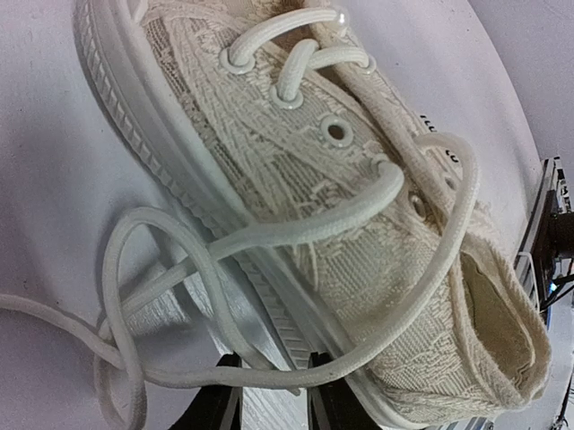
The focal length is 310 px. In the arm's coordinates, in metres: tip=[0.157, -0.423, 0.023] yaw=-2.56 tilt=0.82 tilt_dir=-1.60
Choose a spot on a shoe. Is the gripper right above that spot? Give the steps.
Shoe: pixel (283, 139)
Where the gripper would land: (252, 350)
Error right in the picture ≈ -0.018 m, ignoring height (the point only appears right of the landing spot because of the viewpoint)
Error up in the picture ≈ 0.061 m
Picture right, in the arm's axes = (cos(yaw), sin(yaw)) = (cos(-2.56), sin(-2.56)) = (-0.836, -0.549)
Picture up, in the arm's axes = (-sin(yaw), cos(yaw)) = (0.549, -0.836)
Move = error right × picture right + error up × picture up = -0.018 × (-0.836, -0.549) + 0.061 × (0.549, -0.836) = (0.049, -0.041) m
Target = tip + move = (0.157, -0.423) + (0.049, -0.041) = (0.206, -0.464) m
Distance to move = √(0.049² + (-0.041)²) = 0.064 m
Lined up (within 0.02 m)? 0.064 ≥ 0.02, so no
